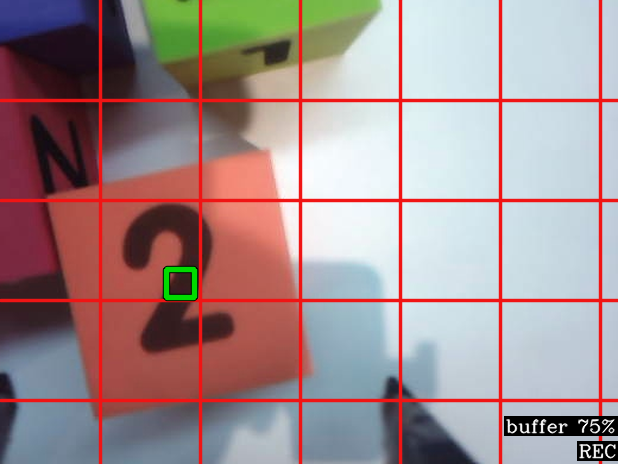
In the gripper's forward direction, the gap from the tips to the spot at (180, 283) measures 2.7 cm.
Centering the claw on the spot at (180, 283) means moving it 0.6 cm to the left and 0.3 cm up.
